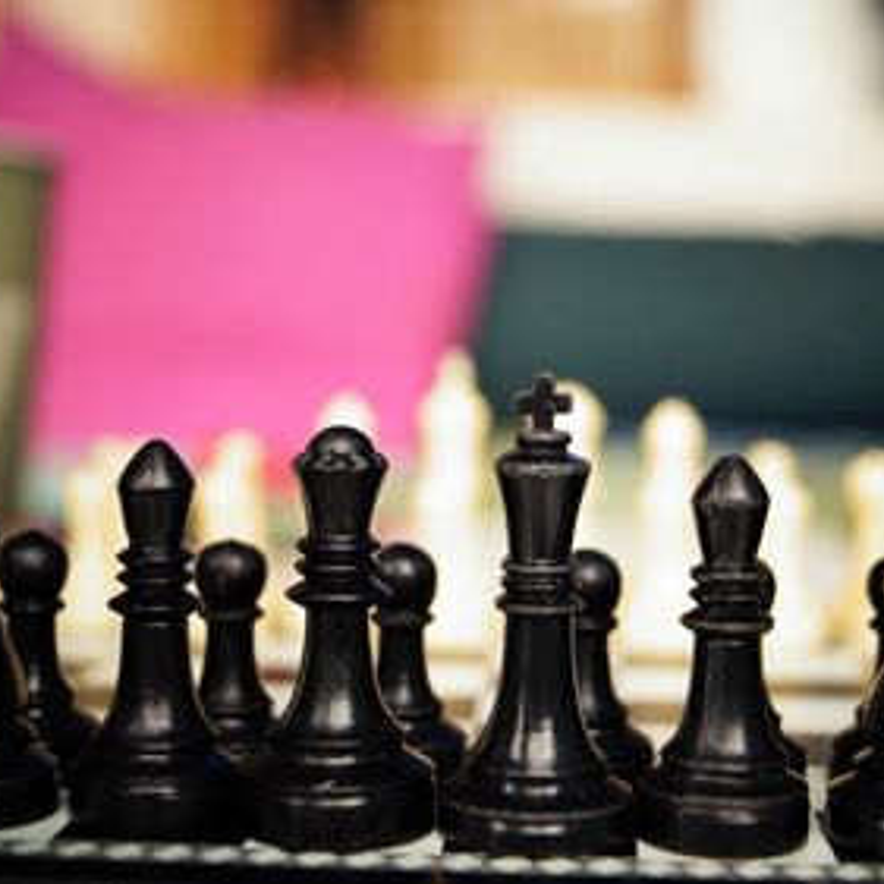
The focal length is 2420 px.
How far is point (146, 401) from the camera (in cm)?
76.6
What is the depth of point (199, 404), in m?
0.768
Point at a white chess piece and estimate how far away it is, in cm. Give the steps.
Position in the image: (457, 508)
Edges: (448, 350), (464, 652)
Size in pixels = √((464 − 448)² + (652 − 350)²) = 302 px
Physical size ≈ 7.2 cm
Distance from the camera = focal length × physical size ÷ size in pixels = 2420 × 7.2 ÷ 302 = 57.7 cm
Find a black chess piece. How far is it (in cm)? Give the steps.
Position in the image: (536, 671)
Edges: (536, 854), (542, 375)
Size in pixels = √((542 − 536)² + (854 − 375)²) = 479 px
Physical size ≈ 7.9 cm
Distance from the camera = focal length × physical size ÷ size in pixels = 2420 × 7.9 ÷ 479 = 39.9 cm
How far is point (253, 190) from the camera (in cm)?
80.4
